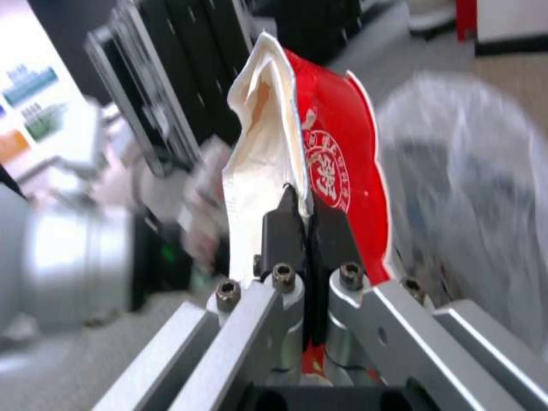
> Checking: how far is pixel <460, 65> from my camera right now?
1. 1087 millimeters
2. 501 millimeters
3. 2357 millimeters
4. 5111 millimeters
1
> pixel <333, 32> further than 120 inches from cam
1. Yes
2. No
2
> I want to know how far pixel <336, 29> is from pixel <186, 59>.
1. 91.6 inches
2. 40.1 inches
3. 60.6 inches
2
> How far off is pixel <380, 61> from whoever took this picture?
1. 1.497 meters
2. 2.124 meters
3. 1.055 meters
1
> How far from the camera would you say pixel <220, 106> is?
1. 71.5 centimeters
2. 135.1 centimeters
2
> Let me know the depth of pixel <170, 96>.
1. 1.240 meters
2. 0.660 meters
1
